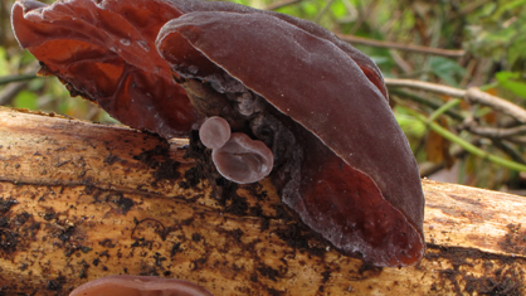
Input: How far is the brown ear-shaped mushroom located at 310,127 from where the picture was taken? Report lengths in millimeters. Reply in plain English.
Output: I'd estimate 165 mm.
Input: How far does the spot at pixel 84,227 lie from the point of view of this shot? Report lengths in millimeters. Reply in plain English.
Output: Depth: 188 mm.
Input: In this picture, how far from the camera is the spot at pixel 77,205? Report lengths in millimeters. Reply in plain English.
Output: Around 189 mm.
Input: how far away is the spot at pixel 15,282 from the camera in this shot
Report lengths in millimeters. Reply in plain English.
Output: I'd say 186 mm.
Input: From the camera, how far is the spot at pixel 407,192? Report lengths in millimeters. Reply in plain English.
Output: Maybe 170 mm.
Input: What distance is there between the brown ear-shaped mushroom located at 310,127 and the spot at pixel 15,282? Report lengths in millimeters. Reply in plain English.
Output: Roughly 75 mm.
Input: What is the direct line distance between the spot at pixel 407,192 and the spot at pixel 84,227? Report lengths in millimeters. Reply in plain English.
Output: 71 mm
